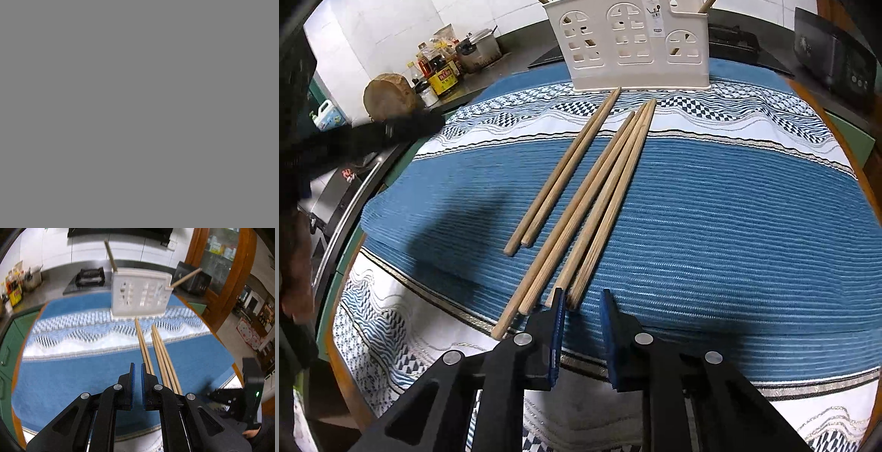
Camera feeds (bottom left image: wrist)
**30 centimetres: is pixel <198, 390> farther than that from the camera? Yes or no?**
No.

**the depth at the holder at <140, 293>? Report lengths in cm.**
27.4 centimetres from the camera.

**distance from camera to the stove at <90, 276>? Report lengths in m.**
The stove at <90, 276> sits about 0.563 metres away.

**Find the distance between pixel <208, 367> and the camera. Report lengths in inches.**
The camera is 9.8 inches from pixel <208, 367>.

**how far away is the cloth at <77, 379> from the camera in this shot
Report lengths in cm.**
Its depth is about 17.7 centimetres.

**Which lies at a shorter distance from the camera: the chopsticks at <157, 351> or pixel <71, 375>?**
Pixel <71, 375>.

